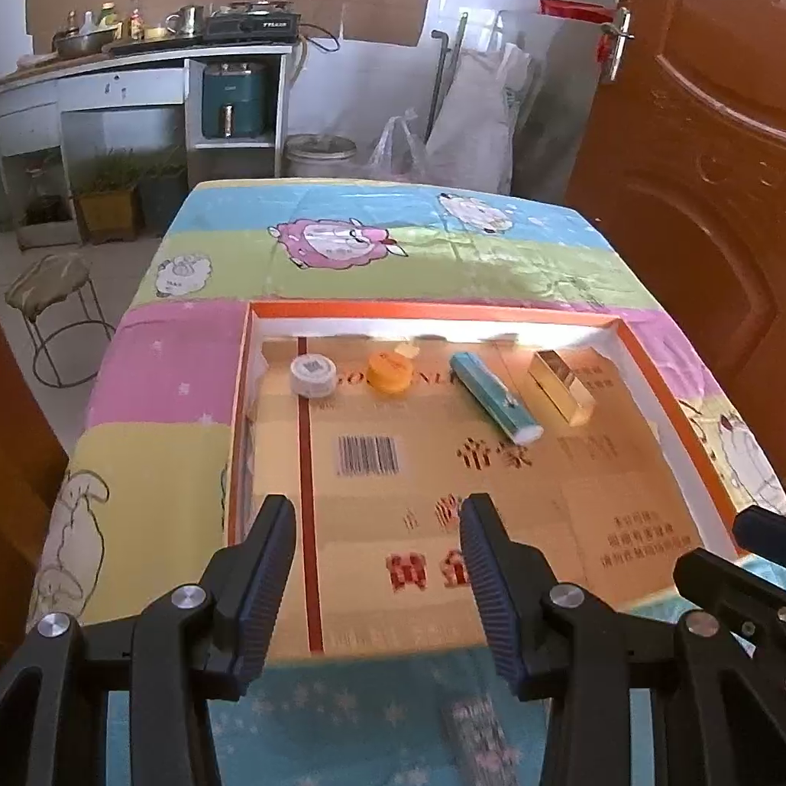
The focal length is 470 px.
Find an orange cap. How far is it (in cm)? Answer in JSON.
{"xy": [390, 373], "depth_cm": 30.2}
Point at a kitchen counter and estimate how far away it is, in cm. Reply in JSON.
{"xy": [134, 73], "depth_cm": 112.0}
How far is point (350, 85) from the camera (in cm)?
166.1
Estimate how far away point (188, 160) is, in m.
1.441
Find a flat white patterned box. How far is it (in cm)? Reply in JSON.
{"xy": [482, 745], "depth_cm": 15.1}
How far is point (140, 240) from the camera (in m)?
1.602
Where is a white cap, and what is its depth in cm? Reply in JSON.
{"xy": [312, 376], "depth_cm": 28.8}
